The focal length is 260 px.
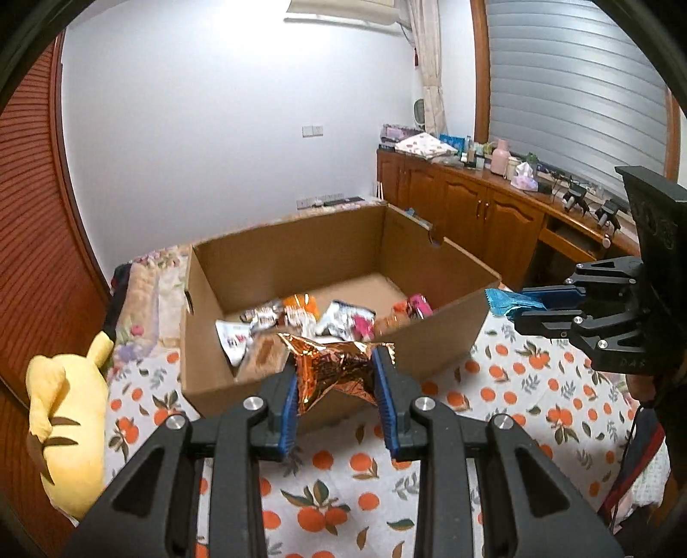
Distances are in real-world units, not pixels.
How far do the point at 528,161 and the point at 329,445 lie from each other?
172.4cm

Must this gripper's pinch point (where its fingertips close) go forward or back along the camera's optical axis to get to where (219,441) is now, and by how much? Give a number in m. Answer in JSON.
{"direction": "back", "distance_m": 0.073}

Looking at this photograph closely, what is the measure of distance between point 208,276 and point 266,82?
71.90 inches

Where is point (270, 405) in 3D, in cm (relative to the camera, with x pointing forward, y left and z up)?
(7.7, 2.3, -3.9)

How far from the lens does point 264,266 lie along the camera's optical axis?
372 millimetres

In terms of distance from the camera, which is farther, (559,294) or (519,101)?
(519,101)

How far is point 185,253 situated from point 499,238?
5.423 ft

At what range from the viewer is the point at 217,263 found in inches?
13.28

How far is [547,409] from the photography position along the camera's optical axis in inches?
8.93

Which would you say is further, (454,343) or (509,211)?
(509,211)

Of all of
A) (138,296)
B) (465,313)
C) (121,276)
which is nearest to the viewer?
(465,313)

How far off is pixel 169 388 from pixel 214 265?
7.11 inches

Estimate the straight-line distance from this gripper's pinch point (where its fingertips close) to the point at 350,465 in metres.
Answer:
0.159

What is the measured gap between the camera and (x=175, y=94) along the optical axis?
116.8 centimetres

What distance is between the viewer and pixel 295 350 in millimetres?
103

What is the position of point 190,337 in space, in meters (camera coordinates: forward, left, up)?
(0.197, 0.130, -0.045)

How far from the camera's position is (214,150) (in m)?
1.549

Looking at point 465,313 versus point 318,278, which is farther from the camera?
point 318,278

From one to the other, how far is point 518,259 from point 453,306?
52.76 inches

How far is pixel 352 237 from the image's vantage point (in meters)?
0.412

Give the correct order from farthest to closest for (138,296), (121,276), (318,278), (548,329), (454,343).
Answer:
(121,276)
(138,296)
(318,278)
(454,343)
(548,329)

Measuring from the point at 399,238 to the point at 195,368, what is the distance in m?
0.328

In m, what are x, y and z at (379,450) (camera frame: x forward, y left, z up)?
(0.222, -0.037, -0.163)

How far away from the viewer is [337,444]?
0.752ft

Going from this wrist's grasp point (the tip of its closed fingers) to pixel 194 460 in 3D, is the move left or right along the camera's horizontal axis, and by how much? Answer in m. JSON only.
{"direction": "left", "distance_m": 0.044}

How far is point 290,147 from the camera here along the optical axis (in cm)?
179.4

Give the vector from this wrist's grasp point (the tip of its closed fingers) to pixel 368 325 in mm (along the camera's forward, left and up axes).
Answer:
(197, -33, -15)
